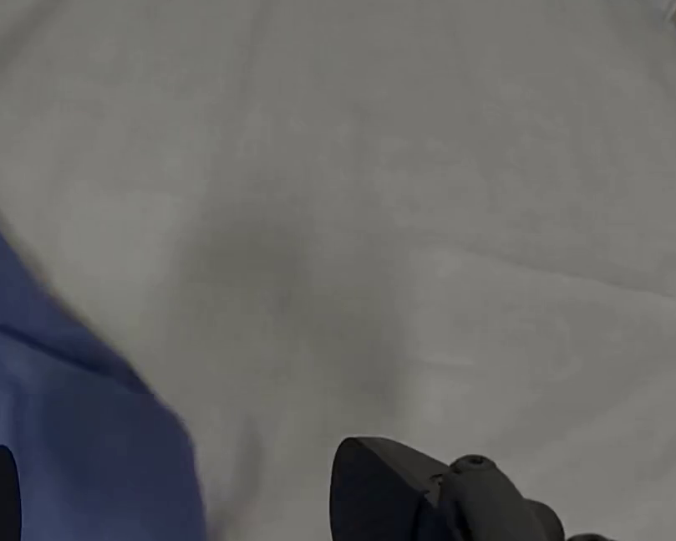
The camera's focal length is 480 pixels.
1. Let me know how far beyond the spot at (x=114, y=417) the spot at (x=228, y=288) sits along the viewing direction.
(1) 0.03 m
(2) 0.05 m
2
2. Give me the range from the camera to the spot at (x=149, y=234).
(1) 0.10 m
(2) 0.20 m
2
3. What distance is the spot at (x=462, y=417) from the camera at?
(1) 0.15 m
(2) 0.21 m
2
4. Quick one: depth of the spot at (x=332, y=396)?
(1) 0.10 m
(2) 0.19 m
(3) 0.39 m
2
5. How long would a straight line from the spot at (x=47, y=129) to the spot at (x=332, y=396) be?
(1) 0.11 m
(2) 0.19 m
2
